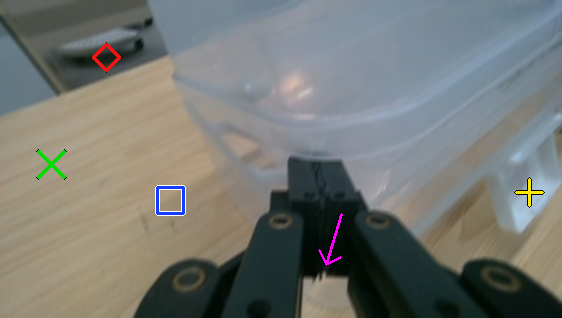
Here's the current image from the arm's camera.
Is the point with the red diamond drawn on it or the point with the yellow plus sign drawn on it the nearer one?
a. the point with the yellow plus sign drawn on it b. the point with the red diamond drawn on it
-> a.
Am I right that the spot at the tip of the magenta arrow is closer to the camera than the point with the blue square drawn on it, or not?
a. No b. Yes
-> b.
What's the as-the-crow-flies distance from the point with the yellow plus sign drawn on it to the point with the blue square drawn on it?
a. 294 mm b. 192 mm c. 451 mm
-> a.
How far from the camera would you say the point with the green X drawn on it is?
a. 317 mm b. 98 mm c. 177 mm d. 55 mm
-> a.
